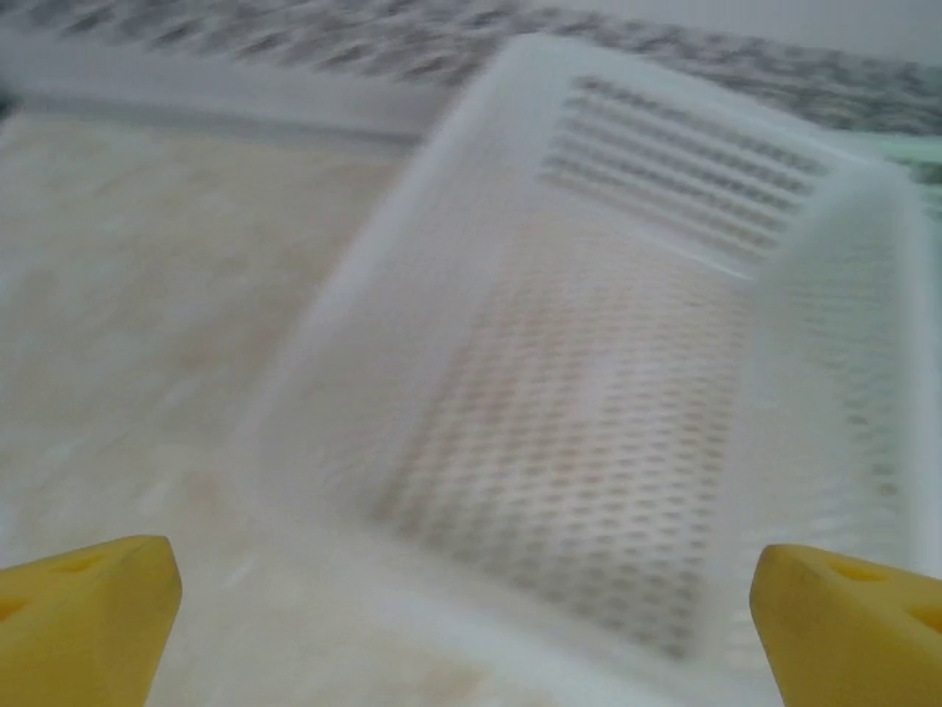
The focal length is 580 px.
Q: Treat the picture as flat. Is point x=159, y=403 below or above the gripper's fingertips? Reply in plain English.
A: Point x=159, y=403 appears above the gripper's fingertips in the picture.
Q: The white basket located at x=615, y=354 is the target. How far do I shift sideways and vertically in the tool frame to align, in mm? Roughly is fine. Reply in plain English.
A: Aligning the claw with the white basket located at x=615, y=354 in gripper coordinates takes 95 mm right and 87 mm down.
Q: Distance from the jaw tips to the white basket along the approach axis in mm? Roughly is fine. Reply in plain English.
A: The approach-axis offset between the TCP and the white basket is 263 mm.
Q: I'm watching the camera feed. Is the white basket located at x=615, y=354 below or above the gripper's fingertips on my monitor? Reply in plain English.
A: The white basket located at x=615, y=354 appears above the gripper's fingertips in the picture.
